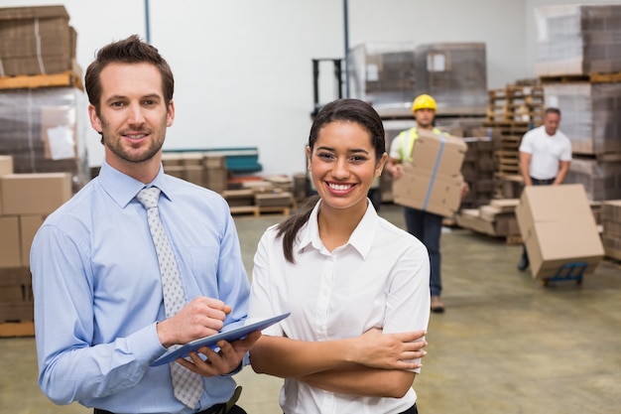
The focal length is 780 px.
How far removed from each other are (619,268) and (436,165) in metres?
3.00

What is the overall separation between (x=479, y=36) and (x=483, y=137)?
16.5 ft

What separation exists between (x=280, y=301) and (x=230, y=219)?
263mm

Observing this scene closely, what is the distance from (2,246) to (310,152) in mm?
4834

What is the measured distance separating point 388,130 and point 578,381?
958 cm

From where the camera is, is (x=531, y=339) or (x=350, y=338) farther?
(x=531, y=339)

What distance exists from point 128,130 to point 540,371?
422cm

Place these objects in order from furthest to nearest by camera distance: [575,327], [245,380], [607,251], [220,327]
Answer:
[607,251], [575,327], [245,380], [220,327]

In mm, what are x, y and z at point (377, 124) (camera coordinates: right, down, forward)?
(179, -220, 2094)

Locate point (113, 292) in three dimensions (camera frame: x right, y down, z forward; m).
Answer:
(-0.46, 0.20, 1.85)

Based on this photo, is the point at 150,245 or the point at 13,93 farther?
the point at 13,93

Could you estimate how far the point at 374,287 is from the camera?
6.60ft

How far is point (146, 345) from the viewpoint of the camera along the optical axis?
176 centimetres

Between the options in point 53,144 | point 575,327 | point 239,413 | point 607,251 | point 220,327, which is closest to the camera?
point 220,327

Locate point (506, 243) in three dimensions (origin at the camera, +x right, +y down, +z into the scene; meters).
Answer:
(2.65, 0.50, 10.63)

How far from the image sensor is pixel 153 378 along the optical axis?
191cm

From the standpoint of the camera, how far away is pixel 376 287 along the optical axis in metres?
2.01

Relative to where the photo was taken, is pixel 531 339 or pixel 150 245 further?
pixel 531 339

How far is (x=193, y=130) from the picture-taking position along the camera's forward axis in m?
15.9

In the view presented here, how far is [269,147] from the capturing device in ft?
52.9

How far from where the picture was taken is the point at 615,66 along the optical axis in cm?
959

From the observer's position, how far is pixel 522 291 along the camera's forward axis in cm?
776

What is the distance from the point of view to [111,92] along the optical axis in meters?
1.88
